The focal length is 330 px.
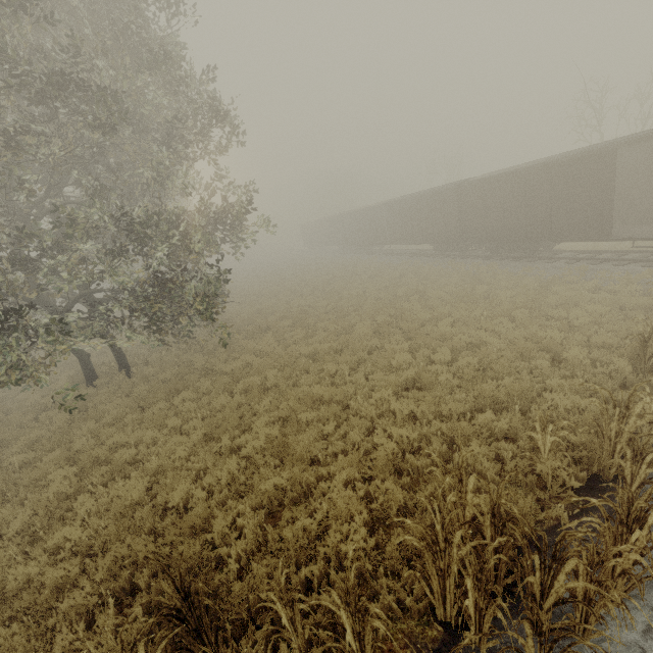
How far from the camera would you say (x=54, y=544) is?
5973 mm

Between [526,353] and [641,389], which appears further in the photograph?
[526,353]

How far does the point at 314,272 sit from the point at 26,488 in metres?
27.0

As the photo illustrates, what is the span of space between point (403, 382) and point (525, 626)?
625cm

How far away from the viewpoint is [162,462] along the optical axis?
25.2 ft

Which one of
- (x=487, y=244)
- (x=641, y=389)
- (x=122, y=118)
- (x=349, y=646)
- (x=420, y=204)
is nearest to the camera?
(x=349, y=646)

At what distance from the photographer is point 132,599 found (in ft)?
16.4

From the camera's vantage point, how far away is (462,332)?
11516 millimetres

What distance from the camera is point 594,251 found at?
1641 centimetres

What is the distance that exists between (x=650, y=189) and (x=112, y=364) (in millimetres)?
25902

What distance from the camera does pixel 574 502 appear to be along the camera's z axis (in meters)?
5.12

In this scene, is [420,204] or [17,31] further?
[420,204]

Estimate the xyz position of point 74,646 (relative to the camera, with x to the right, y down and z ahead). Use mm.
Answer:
(-3211, 4083, 4168)

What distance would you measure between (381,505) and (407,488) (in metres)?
0.68

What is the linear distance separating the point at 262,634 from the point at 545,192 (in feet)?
62.1

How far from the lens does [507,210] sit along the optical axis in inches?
693

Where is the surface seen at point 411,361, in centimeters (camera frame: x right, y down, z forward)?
(266, 110, 1019)

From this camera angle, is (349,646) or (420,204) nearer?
(349,646)

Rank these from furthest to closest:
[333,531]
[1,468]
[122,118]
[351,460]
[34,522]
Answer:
[1,468], [122,118], [34,522], [351,460], [333,531]

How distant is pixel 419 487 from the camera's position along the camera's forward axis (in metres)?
5.92

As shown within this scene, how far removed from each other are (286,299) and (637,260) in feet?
60.0

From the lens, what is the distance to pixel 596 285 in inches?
507
